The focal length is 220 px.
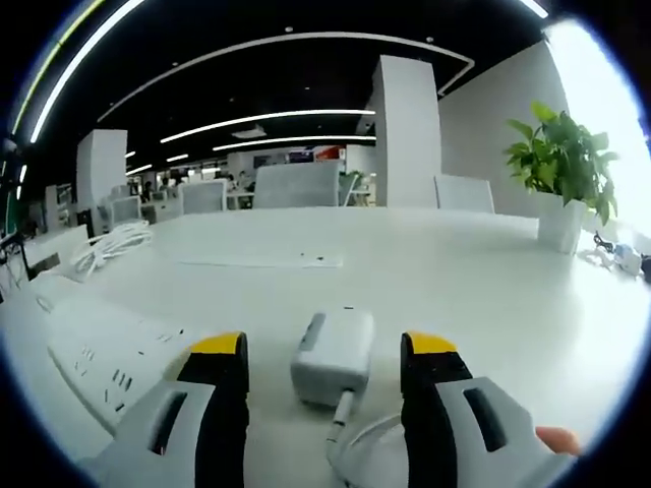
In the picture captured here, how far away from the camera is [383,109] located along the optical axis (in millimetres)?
2201

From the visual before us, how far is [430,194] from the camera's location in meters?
2.36

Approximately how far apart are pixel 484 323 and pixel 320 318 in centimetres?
14.5

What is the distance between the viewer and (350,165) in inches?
159.01

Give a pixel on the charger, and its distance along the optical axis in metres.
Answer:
(333, 356), 0.079 metres

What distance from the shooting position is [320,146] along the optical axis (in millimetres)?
4139

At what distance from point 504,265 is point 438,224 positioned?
1.047 ft

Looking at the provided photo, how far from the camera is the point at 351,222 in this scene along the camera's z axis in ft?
1.86

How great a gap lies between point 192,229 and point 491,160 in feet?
8.06

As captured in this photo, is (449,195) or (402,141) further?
(402,141)

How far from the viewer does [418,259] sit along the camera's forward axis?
28.5cm

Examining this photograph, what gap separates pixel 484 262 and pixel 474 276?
6.7 centimetres

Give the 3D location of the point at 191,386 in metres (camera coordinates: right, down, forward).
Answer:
(-0.050, 0.054, 0.057)

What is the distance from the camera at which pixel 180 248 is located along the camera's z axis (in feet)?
1.16

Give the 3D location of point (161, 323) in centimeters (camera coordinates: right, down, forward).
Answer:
(-14.1, 6.9, 13.8)

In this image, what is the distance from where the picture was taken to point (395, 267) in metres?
0.26

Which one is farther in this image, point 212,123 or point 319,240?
point 212,123

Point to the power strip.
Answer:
(97, 356)

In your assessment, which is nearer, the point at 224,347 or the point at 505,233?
the point at 224,347
